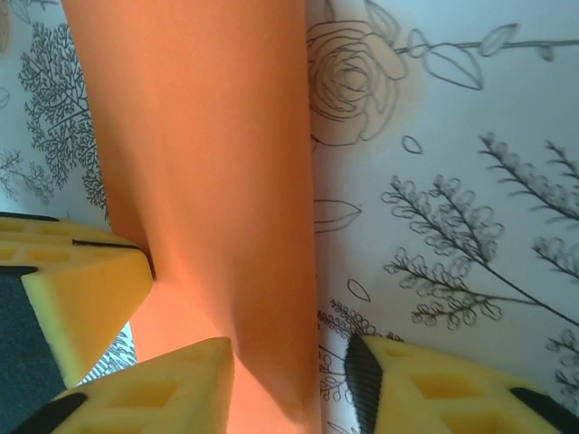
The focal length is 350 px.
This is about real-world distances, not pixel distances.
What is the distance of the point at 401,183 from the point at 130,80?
3.12 inches

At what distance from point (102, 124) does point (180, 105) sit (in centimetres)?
4.3

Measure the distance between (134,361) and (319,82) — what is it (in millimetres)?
135

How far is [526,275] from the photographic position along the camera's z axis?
68 millimetres

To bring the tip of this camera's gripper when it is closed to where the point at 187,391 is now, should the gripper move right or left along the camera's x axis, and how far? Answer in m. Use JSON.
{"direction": "left", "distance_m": 0.020}

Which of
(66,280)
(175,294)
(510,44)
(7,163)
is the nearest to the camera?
(510,44)

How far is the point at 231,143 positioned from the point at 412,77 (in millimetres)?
42

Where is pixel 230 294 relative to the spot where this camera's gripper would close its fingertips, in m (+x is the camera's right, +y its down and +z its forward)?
(-0.018, -0.014, 0.005)

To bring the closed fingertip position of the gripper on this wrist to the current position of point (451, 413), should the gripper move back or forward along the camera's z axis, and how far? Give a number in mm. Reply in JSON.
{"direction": "back", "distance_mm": 36}

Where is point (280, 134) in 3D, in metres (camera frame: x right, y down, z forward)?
(-0.003, -0.018, 0.079)

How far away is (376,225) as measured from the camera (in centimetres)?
8.1

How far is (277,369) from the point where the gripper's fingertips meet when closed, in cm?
1.0

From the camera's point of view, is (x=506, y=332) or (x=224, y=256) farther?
(x=224, y=256)

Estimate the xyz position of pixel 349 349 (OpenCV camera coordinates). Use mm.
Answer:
(15, 35, 92)

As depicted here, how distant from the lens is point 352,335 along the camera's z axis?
0.299 ft

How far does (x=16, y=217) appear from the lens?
121mm

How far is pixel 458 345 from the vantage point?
0.079 meters

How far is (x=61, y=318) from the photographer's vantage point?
0.091m

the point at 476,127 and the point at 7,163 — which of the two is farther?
the point at 7,163

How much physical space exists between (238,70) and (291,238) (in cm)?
4.0

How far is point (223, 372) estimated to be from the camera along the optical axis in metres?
0.081

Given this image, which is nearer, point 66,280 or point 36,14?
point 66,280

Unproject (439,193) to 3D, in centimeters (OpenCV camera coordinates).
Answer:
(3.0, -0.5, 7.2)

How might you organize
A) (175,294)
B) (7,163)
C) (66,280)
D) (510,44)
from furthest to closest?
(7,163)
(175,294)
(66,280)
(510,44)

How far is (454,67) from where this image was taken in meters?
0.065

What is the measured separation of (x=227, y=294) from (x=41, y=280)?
4.6 centimetres

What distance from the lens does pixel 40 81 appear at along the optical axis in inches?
5.07
